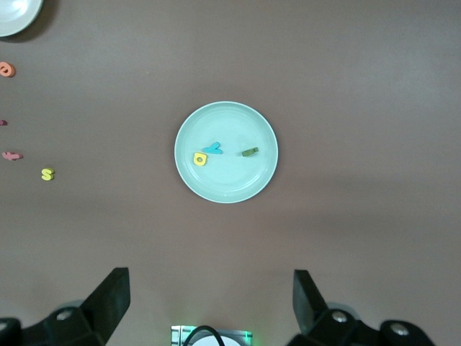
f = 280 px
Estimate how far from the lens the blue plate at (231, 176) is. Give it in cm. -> around 56.7cm
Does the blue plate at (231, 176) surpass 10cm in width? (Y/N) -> Y
